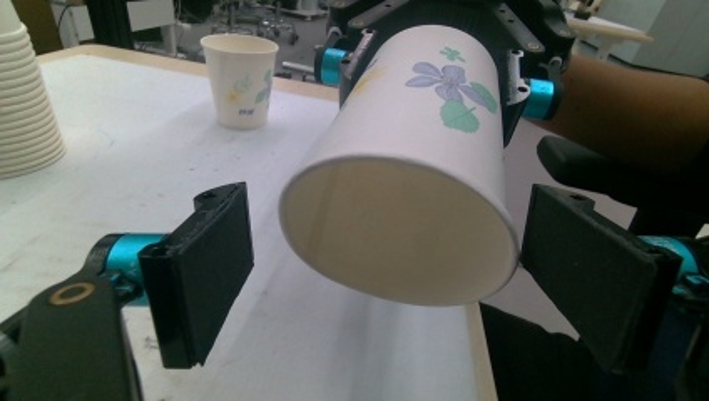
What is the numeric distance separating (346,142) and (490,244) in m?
0.046

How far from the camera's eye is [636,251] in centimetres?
6.7

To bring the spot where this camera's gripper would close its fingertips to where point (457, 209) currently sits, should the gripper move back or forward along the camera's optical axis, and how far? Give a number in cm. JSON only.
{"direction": "back", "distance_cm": 2.3}

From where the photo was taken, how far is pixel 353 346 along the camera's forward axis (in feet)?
0.630

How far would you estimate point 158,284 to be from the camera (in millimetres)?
67

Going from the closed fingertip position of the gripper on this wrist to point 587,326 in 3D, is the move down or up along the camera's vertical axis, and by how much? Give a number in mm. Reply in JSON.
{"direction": "down", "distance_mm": 20}

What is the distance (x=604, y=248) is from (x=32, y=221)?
30.2 centimetres

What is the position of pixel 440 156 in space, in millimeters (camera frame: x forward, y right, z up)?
(88, 21, 11)

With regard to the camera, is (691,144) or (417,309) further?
(691,144)

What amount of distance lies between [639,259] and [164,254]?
87mm

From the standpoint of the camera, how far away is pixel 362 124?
98 millimetres

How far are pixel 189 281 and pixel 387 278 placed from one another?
0.061m

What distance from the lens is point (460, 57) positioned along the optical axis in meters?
0.126

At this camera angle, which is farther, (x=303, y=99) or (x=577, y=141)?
(x=303, y=99)

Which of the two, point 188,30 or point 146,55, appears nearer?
point 146,55

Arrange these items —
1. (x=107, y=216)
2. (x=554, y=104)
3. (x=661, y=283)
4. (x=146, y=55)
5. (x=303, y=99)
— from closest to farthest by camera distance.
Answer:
(x=661, y=283)
(x=554, y=104)
(x=107, y=216)
(x=303, y=99)
(x=146, y=55)

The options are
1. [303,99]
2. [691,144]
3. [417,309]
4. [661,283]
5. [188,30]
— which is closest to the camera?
[661,283]

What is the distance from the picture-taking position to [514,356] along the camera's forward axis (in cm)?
32.5

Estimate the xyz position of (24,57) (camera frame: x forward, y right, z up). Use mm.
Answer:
(248, -228, 98)

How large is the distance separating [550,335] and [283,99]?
409mm

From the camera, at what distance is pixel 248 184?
11.85 inches

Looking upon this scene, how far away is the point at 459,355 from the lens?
0.648 feet

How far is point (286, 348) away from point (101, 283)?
0.452 feet

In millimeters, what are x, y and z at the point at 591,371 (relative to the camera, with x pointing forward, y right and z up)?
(315, 207, -151)

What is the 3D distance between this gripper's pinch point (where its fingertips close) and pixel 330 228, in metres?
0.018

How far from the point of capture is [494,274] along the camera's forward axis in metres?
0.100

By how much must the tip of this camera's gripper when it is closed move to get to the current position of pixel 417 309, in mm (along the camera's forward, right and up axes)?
(105, 28, -59)
